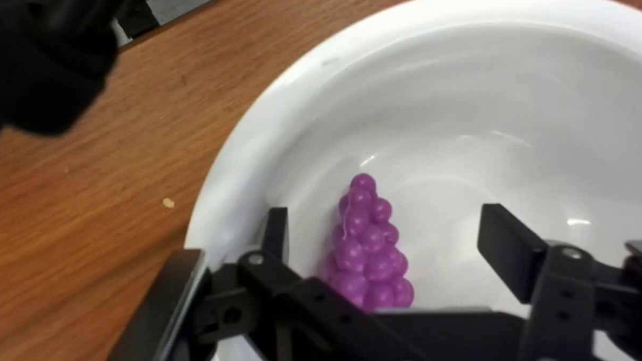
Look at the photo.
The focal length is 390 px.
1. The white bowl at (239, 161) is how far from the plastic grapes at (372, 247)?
Straight line: 7.4 centimeters.
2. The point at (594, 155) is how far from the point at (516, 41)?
Straight line: 8.0 centimeters.
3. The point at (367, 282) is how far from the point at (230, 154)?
Straight line: 8.2 centimeters.
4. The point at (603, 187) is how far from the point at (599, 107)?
Straight line: 4.7 centimeters.
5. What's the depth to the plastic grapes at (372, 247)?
Somewhere near 18.1 centimeters.
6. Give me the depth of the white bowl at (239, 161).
The white bowl at (239, 161) sits about 14.8 centimeters away.
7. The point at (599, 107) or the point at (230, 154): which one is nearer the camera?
The point at (230, 154) sits closer.
